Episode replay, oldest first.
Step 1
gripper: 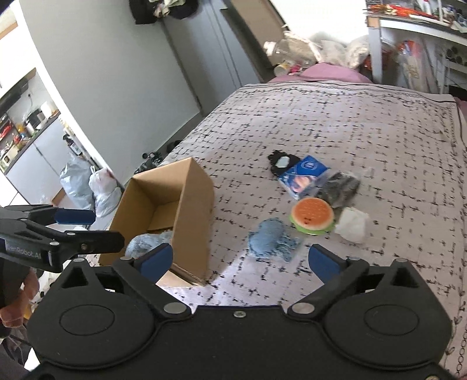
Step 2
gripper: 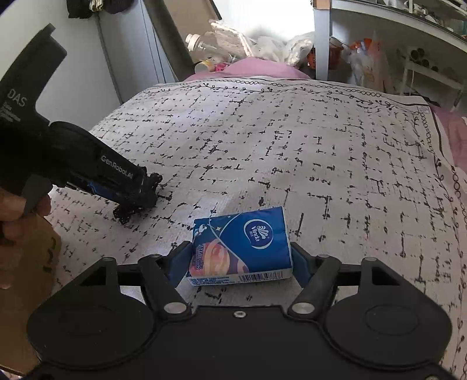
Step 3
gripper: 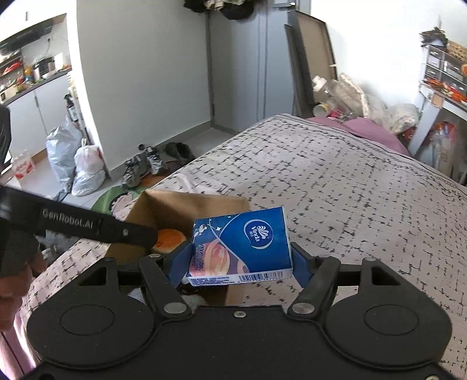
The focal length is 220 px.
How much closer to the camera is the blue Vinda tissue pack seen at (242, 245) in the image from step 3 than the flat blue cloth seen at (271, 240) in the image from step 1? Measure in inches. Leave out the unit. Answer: 6.4
